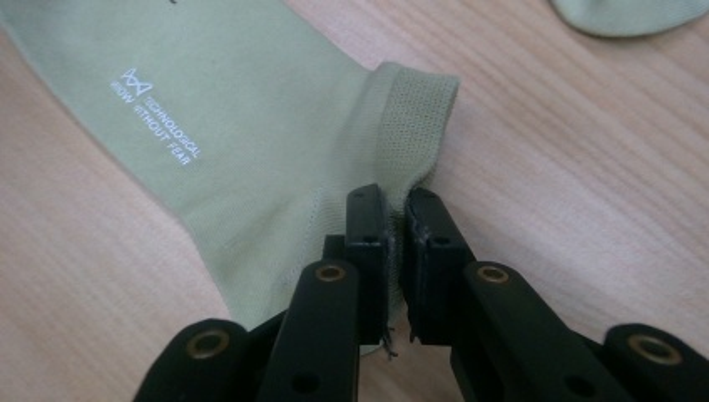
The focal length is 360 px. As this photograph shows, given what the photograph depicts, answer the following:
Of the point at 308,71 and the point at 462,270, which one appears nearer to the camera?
the point at 462,270

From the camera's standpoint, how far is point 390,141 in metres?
0.093

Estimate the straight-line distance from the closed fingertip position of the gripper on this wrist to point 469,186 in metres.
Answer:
0.030

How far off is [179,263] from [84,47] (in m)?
0.084

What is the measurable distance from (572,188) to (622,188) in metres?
0.016

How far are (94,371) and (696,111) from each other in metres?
0.206

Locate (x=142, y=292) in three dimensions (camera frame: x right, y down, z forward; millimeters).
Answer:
(-65, 28, 112)

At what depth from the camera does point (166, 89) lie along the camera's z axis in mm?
124

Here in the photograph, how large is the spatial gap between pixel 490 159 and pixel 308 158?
0.059 m

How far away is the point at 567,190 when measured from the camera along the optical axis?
4.52 inches

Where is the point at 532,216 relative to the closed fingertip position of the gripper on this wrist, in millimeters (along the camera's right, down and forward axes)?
(47, -1, 1)

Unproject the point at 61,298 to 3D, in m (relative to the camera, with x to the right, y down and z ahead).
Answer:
(-0.091, 0.031, 0.112)

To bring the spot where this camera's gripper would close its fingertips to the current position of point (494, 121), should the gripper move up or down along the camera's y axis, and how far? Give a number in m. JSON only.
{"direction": "up", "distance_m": 0.033}

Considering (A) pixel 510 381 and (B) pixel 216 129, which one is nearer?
(A) pixel 510 381

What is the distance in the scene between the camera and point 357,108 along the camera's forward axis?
0.119 meters

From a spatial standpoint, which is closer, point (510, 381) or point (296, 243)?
point (510, 381)

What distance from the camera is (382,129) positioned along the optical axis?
9.8 centimetres

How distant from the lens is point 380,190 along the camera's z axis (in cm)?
9.4

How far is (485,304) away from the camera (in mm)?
63

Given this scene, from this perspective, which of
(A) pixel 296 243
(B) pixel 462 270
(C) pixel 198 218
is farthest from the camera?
(C) pixel 198 218

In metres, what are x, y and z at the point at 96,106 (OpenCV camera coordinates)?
(-0.087, -0.032, 0.122)

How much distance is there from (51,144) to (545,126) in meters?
0.167

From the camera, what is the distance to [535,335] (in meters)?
0.055

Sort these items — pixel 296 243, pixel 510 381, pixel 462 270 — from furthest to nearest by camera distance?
pixel 296 243, pixel 462 270, pixel 510 381

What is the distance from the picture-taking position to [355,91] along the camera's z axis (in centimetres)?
12.2

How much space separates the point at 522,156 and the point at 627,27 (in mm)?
61

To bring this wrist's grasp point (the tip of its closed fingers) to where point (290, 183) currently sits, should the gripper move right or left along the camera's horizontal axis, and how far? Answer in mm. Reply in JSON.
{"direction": "left", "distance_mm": 27}
